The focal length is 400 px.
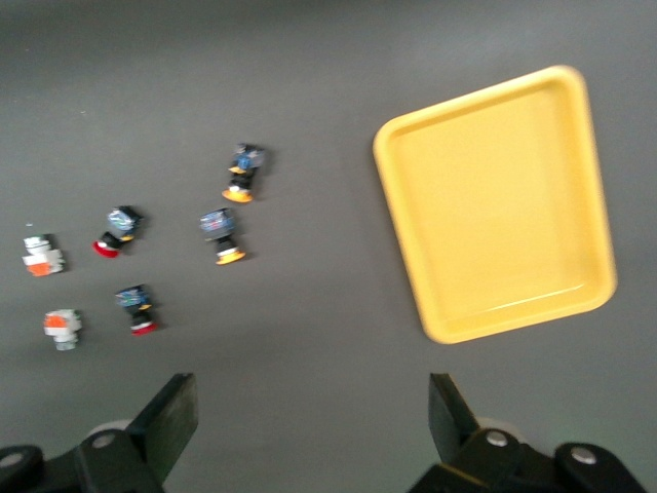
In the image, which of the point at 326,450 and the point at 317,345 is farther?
the point at 326,450

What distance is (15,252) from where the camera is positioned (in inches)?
25.29

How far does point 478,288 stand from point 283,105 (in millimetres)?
386

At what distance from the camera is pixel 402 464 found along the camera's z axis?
68.7 cm

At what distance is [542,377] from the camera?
0.62 m

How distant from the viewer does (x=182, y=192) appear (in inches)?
23.39

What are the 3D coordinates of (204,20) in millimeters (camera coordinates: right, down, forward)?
(-170, -306, 528)

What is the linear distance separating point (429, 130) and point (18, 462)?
532mm

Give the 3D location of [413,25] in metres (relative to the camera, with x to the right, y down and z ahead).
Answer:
(0.105, -0.287, 0.507)

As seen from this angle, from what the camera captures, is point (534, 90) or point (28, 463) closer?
point (28, 463)

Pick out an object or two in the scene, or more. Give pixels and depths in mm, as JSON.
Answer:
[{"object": "tray", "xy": [497, 200], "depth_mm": 554}]

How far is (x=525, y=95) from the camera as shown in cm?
51.4

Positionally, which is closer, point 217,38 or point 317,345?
point 217,38

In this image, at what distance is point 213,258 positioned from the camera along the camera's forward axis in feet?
2.02

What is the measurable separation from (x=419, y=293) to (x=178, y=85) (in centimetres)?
45.0

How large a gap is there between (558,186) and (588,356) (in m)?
0.27

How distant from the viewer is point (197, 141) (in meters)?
0.57

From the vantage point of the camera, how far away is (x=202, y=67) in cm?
54.4
